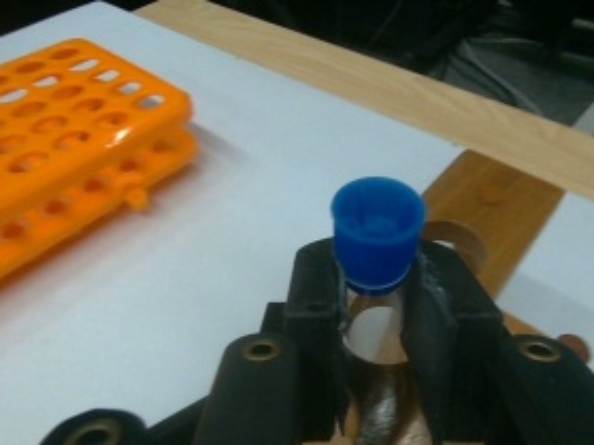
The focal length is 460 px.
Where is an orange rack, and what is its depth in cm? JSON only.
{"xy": [37, 143], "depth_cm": 22.7}
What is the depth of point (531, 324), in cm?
21.0
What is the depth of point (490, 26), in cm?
181.3
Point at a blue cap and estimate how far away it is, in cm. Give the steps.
Position in the image: (375, 205)
Edges: (375, 177), (385, 291)
Size in the image = sqrt((385 - 375)^2 + (291 - 177)^2) = 114 px
Physical size ≈ 1.9 cm
Distance from the camera = focal length * physical size / size in the image = 460 * 1.9 / 114 = 7.7 cm
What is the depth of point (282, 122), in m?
0.318
